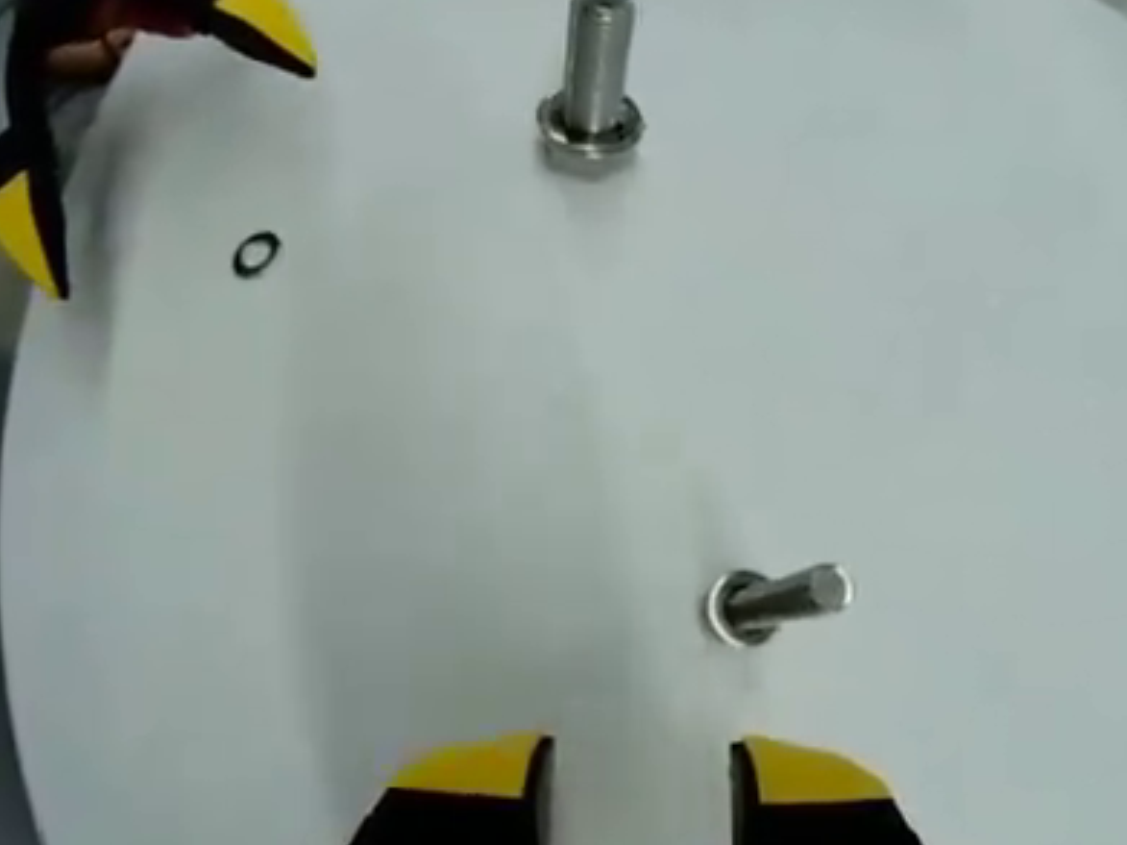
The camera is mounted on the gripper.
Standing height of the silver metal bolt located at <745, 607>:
6.1 centimeters
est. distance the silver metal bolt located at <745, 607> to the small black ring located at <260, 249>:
19.0 centimeters
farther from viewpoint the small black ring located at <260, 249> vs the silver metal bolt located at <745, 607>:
The small black ring
